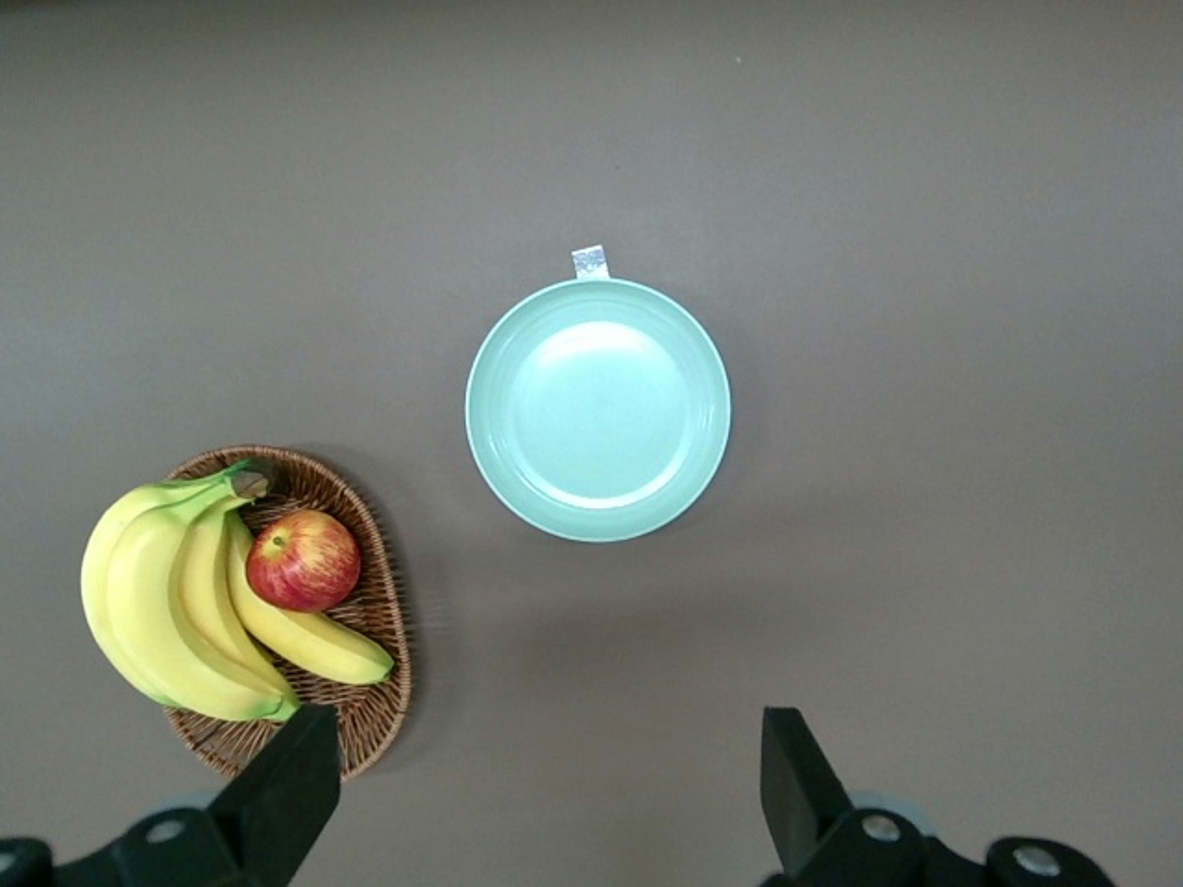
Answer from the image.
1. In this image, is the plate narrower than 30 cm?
yep
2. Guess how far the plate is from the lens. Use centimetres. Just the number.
55.2
